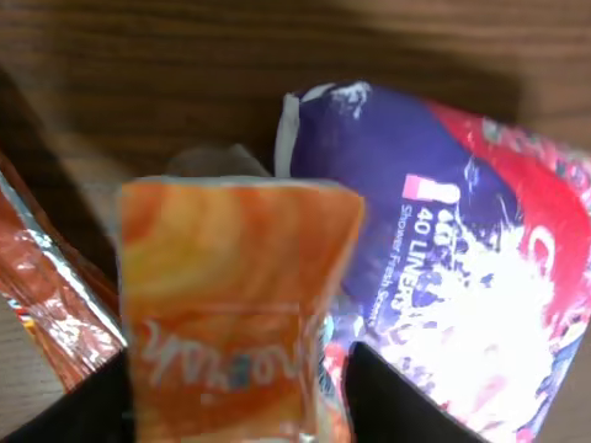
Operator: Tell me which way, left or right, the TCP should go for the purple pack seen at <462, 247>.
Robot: Right.
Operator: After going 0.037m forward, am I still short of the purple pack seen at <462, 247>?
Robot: No.
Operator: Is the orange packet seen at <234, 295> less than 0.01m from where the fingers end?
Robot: No.
